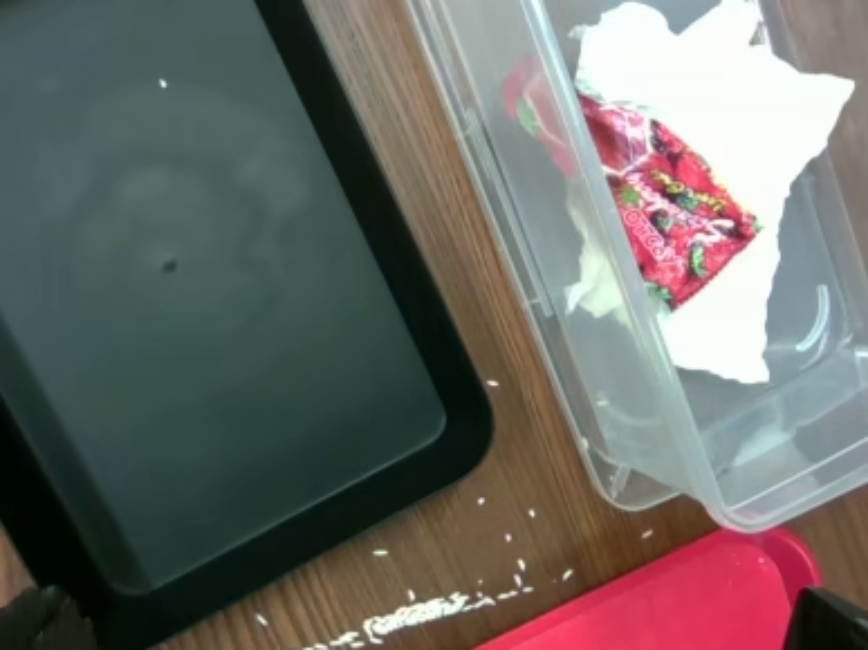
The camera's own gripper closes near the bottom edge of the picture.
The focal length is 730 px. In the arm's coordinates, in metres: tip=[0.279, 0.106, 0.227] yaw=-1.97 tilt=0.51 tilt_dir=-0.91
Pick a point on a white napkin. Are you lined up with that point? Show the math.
White napkin: at (754, 110)
Going straight down, the gripper lands at: (292, 436)
Error right in the image ≈ 0.208 m
Error up in the image ≈ 0.154 m
Image right, in the arm's axes = (cos(yaw), sin(yaw)) = (cos(-1.97), sin(-1.97)) = (-0.389, -0.921)
Image up, in the arm's axes = (-sin(yaw), cos(yaw)) = (0.921, -0.389)
Move = error right * image right + error up * image up = 0.208 * (-0.389, -0.921) + 0.154 * (0.921, -0.389) = (0.061, -0.251) m
Goal = tip + move = (0.279, 0.106) + (0.061, -0.251) = (0.340, -0.145) m
Distance to move = sqrt(0.061^2 + (-0.251)^2) = 0.258 m
Lined up (within 0.02 m)? 0.258 >= 0.02, so no
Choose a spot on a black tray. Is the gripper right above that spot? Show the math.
Black tray: at (86, 164)
Going straight down, the gripper lands at: (292, 436)
Error right in the image ≈ -0.086 m
Error up in the image ≈ 0.114 m
Image right, in the arm's axes = (cos(yaw), sin(yaw)) = (cos(-1.97), sin(-1.97)) = (-0.389, -0.921)
Image up, in the arm's axes = (-sin(yaw), cos(yaw)) = (0.921, -0.389)
Move = error right * image right + error up * image up = -0.086 * (-0.389, -0.921) + 0.114 * (0.921, -0.389) = (0.138, 0.035) m
Goal = tip + move = (0.279, 0.106) + (0.138, 0.035) = (0.417, 0.141) m
Distance to move = sqrt(0.138^2 + 0.035^2) = 0.142 m
Lined up (within 0.02 m)? 0.142 >= 0.02, so no
